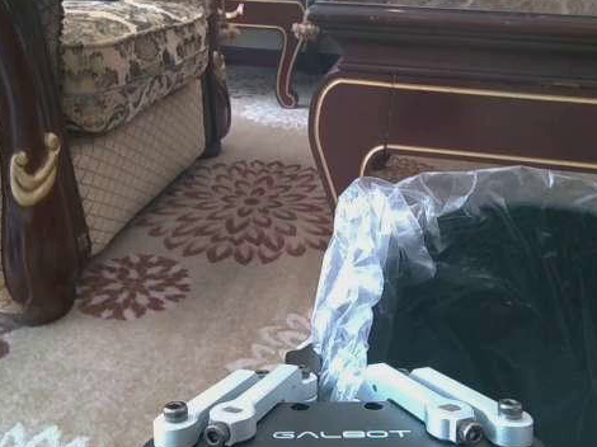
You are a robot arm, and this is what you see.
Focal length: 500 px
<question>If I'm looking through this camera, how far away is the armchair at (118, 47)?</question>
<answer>85.8 centimetres.</answer>
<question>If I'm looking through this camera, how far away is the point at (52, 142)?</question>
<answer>75.8 centimetres.</answer>
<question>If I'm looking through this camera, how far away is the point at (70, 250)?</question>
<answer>84.2 centimetres.</answer>
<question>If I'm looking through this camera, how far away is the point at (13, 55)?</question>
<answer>67.1 centimetres.</answer>
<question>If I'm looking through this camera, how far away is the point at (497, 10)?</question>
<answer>63.4 centimetres.</answer>
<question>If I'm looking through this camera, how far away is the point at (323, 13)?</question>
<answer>65.8 centimetres.</answer>
